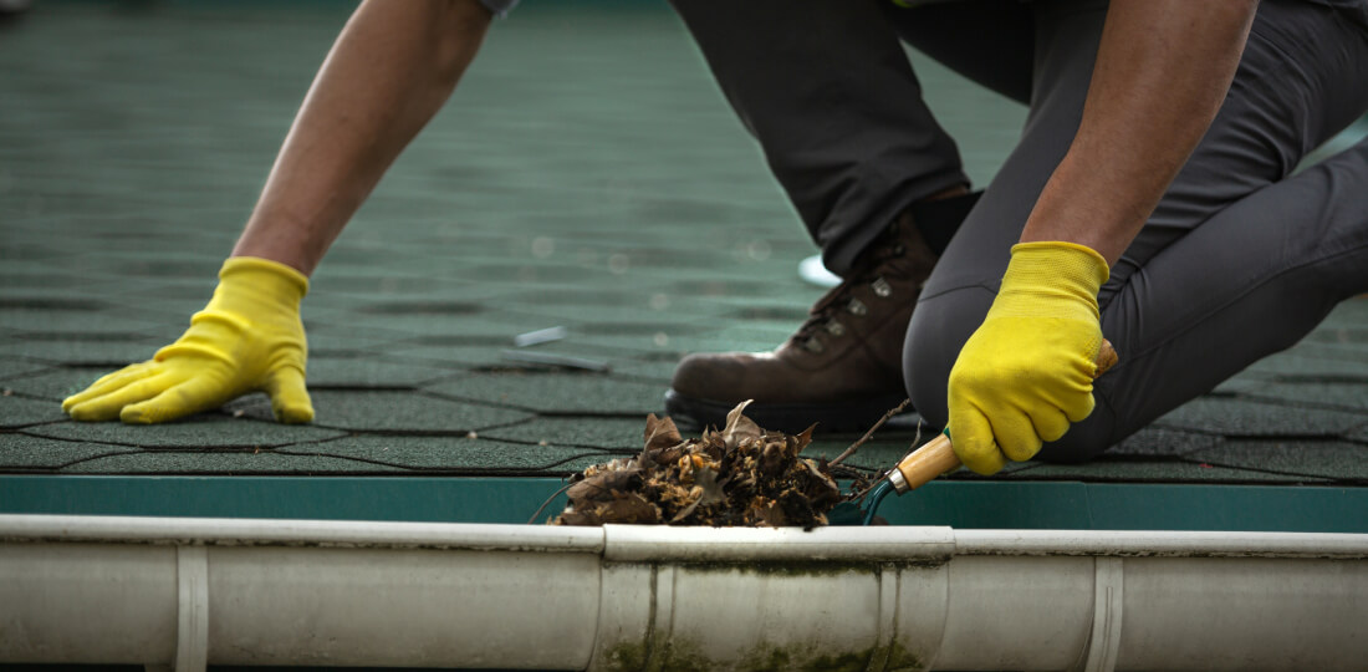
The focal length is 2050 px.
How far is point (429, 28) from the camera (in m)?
1.463
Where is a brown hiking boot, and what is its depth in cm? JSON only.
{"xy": [821, 352], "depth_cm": 144.7}
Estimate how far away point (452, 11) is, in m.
1.475
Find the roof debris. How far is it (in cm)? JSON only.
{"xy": [707, 480], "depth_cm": 110.8}
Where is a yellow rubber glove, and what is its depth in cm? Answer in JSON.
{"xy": [218, 356], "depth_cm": 137.7}
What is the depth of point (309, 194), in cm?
142.5
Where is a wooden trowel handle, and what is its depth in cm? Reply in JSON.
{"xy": [945, 449], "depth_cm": 116.2}
